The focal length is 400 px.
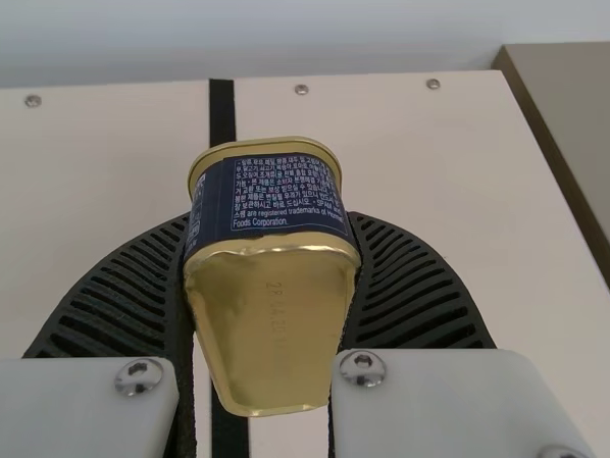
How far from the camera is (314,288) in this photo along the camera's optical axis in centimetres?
9.9

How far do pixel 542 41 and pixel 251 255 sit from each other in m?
0.525

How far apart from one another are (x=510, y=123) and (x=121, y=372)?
428 mm

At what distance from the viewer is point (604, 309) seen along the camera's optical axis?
0.314m

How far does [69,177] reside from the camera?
1.093 feet

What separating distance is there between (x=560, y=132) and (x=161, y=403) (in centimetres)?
46.5

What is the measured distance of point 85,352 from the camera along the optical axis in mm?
74

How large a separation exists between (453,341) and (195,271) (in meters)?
0.057

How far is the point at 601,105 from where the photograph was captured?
426mm

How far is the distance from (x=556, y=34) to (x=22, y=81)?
1.970 ft

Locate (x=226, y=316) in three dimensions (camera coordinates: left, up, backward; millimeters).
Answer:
(20, -22, -101)

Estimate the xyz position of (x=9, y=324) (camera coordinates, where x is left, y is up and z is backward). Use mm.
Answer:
(205, -67, -276)

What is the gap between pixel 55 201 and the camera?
12.68 inches

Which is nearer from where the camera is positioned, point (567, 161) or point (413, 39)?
point (567, 161)

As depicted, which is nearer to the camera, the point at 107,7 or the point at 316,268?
the point at 316,268

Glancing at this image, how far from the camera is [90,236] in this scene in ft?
1.018

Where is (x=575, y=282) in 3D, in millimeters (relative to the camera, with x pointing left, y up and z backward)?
(-220, -43, -323)

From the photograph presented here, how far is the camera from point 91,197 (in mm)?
326

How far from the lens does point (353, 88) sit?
406 mm

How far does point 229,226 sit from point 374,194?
10.43 inches

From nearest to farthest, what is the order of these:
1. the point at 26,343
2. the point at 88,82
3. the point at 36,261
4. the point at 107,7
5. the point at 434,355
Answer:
the point at 434,355 → the point at 26,343 → the point at 36,261 → the point at 107,7 → the point at 88,82

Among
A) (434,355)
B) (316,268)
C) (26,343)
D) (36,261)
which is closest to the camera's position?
(434,355)

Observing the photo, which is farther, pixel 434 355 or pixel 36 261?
pixel 36 261
